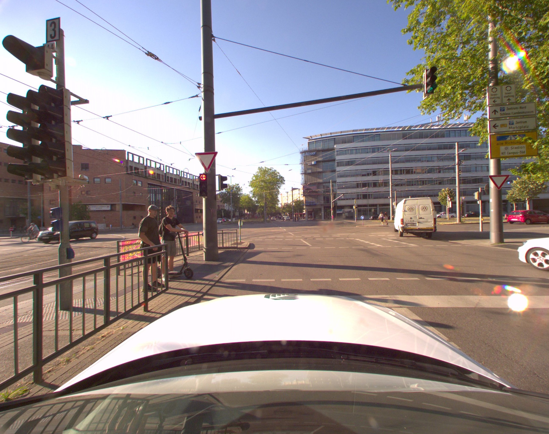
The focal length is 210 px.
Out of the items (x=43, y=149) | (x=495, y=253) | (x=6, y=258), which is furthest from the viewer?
(x=6, y=258)

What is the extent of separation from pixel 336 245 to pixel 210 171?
7.21 meters

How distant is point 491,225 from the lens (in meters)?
21.0

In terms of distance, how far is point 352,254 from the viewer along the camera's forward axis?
8170 millimetres

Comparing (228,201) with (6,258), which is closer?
(6,258)

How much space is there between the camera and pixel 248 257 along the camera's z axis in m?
8.04

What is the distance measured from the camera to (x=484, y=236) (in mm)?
12880

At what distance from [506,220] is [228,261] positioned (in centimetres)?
3067

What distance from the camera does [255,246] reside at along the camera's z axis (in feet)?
36.1

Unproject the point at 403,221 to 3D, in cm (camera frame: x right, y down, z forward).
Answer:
(798, 34, 1307)

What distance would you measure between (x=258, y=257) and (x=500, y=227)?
24.1 m

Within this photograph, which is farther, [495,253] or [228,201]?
[228,201]

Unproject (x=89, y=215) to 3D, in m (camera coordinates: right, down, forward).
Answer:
(-47.66, -0.12, 51.91)

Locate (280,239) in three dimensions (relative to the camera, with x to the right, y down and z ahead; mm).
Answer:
(126, 1605, 14337)

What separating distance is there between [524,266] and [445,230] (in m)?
14.4

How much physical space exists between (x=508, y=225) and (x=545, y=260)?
837 inches

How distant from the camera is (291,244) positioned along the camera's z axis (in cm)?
1163

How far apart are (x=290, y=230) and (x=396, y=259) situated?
16.0 m

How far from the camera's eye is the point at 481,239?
1159 cm

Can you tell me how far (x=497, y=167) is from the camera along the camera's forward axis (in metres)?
56.9

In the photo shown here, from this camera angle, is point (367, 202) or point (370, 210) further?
point (370, 210)

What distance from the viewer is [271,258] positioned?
25.2 ft

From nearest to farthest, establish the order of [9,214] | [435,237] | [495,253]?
[495,253] → [435,237] → [9,214]
